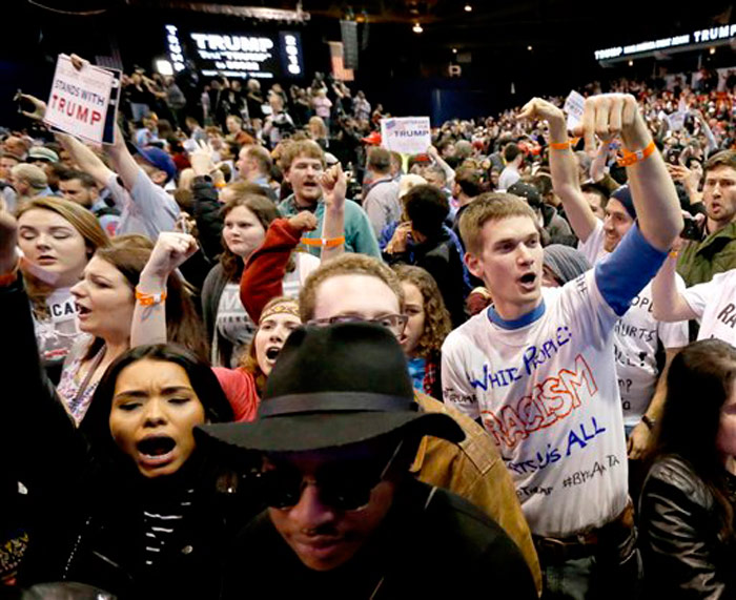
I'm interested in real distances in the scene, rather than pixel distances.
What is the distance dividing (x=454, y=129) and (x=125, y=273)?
50.6 ft

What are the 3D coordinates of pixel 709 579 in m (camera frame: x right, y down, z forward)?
(1.07, 0.88, 1.97)

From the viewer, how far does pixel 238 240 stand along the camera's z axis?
3.13 meters

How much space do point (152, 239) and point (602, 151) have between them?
2528 millimetres

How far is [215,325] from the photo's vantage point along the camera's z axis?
3195 millimetres

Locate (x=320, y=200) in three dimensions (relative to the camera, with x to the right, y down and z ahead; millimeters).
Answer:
(-333, -694, 4340)

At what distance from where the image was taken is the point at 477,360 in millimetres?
2125

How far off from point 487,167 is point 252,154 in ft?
13.1

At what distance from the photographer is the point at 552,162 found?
104 inches

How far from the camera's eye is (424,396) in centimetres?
167

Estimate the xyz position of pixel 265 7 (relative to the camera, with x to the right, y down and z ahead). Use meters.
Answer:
(-3.47, -9.88, 21.11)

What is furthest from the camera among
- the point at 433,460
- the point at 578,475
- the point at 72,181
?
the point at 72,181

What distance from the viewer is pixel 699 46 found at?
23312 millimetres

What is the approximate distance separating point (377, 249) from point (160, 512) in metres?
2.56

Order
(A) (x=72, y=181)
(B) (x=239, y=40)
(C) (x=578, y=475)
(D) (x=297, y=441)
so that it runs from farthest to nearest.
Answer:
(B) (x=239, y=40)
(A) (x=72, y=181)
(C) (x=578, y=475)
(D) (x=297, y=441)

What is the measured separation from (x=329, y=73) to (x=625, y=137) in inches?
895

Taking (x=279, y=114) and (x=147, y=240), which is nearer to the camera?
(x=147, y=240)

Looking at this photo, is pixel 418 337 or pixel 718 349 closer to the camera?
pixel 718 349

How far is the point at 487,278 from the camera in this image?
2182 millimetres

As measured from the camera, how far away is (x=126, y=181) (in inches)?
137

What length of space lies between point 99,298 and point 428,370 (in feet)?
4.52

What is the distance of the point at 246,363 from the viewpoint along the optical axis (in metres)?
2.37

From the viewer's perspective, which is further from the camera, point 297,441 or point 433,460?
point 433,460
